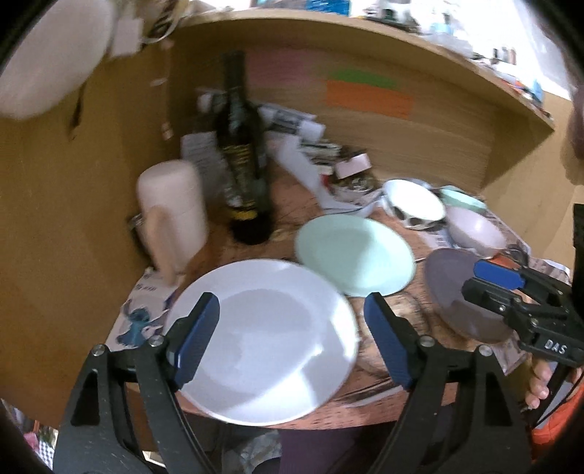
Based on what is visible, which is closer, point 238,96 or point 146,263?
point 238,96

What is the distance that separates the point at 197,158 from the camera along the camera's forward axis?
326 mm

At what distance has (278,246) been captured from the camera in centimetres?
36.2

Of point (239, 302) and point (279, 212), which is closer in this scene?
point (239, 302)

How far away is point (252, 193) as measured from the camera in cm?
31.7

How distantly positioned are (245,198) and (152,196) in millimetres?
134

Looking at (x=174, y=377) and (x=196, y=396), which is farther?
(x=196, y=396)

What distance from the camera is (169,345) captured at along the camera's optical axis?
6.8cm

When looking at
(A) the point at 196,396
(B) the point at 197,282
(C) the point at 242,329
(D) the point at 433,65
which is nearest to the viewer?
(A) the point at 196,396

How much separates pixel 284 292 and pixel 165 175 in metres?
0.203

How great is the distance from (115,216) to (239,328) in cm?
20.0

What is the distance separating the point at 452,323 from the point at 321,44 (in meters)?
0.545

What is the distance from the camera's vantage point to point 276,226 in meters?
0.398

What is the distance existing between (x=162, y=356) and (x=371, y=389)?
0.716 ft

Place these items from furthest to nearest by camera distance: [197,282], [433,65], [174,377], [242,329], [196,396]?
[433,65], [197,282], [242,329], [196,396], [174,377]

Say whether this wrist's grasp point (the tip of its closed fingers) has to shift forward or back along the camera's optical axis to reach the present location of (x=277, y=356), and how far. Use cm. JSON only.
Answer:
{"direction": "forward", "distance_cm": 8.6}

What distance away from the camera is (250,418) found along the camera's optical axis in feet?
0.488

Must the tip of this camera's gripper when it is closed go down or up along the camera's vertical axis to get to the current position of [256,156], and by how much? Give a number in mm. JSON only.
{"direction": "up", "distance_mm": 141}

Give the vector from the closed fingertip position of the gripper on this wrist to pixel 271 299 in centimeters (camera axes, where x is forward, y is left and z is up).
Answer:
(14.1, 2.7, -4.6)

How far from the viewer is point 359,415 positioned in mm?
166

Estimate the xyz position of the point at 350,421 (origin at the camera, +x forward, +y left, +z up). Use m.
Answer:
(0.162, -0.058, -0.188)

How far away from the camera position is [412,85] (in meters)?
0.377

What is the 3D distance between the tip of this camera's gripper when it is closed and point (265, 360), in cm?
13.3

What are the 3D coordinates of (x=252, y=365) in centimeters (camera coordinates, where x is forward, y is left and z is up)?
(20.8, 4.3, -13.9)

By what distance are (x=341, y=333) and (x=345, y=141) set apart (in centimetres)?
42.4

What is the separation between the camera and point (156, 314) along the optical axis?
8.82 inches

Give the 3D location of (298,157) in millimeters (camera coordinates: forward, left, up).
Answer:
(375, -9, 135)
